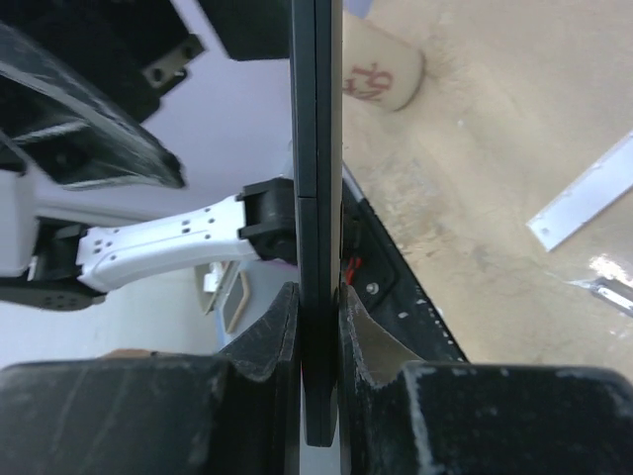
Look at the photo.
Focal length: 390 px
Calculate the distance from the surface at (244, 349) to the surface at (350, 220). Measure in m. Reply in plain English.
From the surface at (244, 349) to the surface at (350, 220) it is 0.411 m.

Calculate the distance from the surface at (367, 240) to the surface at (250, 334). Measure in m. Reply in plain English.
From the surface at (367, 240) to the surface at (250, 334) it is 0.389 m.

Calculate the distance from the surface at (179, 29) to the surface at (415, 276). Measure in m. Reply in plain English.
From the surface at (179, 29) to the surface at (415, 276) it is 0.311 m.

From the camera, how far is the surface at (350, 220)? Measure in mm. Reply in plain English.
The distance between the lens and the surface at (350, 220) is 488 mm.

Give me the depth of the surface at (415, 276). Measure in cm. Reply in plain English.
Along the camera's viewing axis, the surface at (415, 276) is 41.0 cm out.

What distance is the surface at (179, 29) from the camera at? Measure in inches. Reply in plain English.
Seen from the camera, the surface at (179, 29) lies at a depth of 7.4 in.

